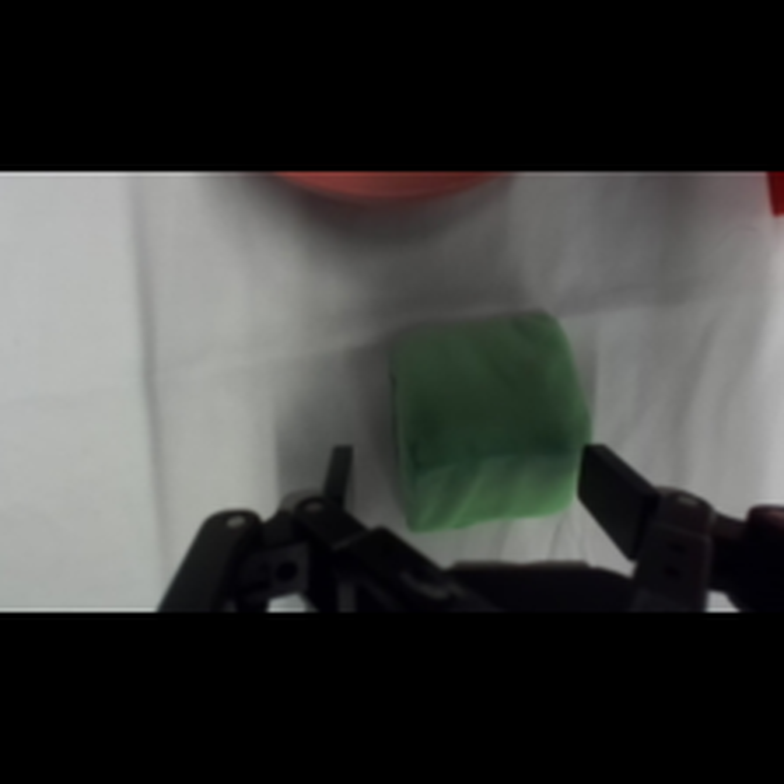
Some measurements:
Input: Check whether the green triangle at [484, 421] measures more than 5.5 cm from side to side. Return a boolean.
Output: true
